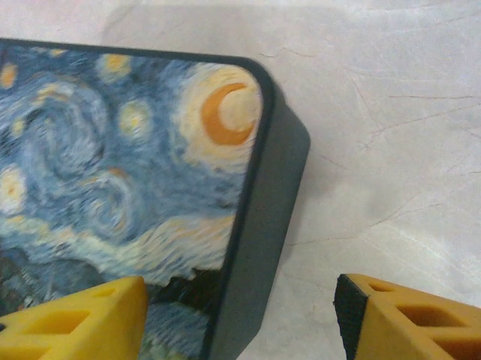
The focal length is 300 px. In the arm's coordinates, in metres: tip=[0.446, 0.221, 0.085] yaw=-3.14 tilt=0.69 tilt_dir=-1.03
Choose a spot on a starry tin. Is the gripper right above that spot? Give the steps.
Starry tin: at (113, 150)
Spot straight below the gripper: (241, 292)
Error right in the image ~ -0.047 m
Error up in the image ~ 0.049 m
Image right, in the arm's axes = (cos(yaw), sin(yaw)) = (cos(-3.14), sin(-3.14)) = (-1.000, -0.002)
Image up, in the arm's axes = (-sin(yaw), cos(yaw)) = (0.002, -1.000)
Move = error right * image right + error up * image up = -0.047 * (-1.000, -0.002) + 0.049 * (0.002, -1.000) = (0.047, -0.049) m
New position = tip + move = (0.446, 0.221) + (0.047, -0.049) = (0.493, 0.172) m
Distance to move = sqrt(0.047**2 + (-0.049)**2) = 0.068 m
Lined up (within 0.02 m)? 0.068 >= 0.02, so no
